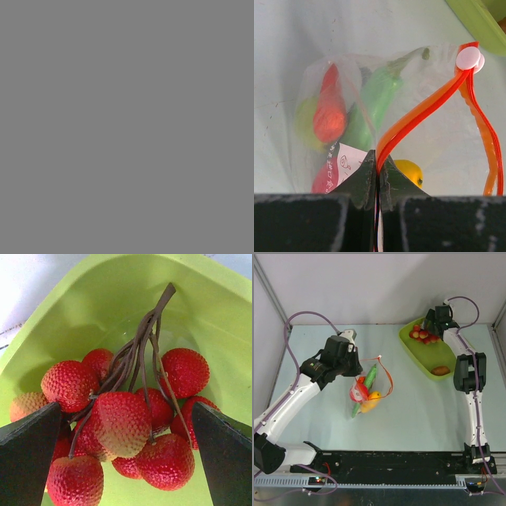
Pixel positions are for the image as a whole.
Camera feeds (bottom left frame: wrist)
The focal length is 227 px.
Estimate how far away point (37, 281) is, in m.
0.20
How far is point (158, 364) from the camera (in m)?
0.16
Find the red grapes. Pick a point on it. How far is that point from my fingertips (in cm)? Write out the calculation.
Where the fingertips would meet: pixel (126, 407), depth ≈ 14.9 cm
Red grapes: pixel (70, 385), depth ≈ 14.7 cm
Forward = object depth - fingertip depth = 14.7 - 14.9 = -0.2 cm
Right of the fingertips ≈ -3.6 cm
Down from the fingertips ≈ -1.5 cm
Distance = √(forward² + right² + down²) = √((-0.2)² + (-3.6)² + (-1.5)²) = 3.9 cm
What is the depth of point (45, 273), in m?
0.20
